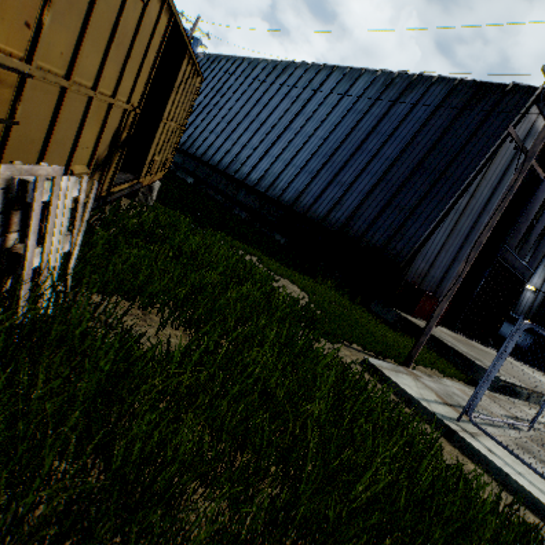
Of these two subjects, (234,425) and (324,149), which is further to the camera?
(324,149)

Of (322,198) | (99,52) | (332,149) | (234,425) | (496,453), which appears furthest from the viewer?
(332,149)

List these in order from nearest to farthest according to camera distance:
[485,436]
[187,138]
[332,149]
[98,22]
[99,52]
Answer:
[98,22] < [99,52] < [485,436] < [332,149] < [187,138]

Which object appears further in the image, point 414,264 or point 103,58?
point 414,264

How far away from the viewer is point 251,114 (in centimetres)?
3294

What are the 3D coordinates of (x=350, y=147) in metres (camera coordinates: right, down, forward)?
(4.31, -6.62, 23.52)

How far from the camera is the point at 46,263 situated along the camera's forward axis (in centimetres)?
416

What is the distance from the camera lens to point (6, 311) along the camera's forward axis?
3.89 metres

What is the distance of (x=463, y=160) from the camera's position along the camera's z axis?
59.4 feet

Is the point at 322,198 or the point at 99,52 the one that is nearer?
the point at 99,52

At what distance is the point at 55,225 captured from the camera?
4.21 metres

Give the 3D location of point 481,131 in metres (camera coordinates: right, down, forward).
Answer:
(9.08, -6.08, 18.25)

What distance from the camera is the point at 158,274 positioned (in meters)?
6.70

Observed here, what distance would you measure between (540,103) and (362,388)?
1872 centimetres

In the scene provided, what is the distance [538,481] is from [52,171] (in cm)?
782

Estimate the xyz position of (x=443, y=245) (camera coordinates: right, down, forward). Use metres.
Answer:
(7.69, -1.17, 18.76)

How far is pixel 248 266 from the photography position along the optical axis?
10.2 m

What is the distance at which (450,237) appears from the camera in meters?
18.8

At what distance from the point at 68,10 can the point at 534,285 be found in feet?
138

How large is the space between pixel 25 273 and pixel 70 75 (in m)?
2.01

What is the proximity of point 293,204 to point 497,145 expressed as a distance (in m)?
10.6

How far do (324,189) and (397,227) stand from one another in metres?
5.79

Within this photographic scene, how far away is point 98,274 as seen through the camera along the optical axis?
555 centimetres
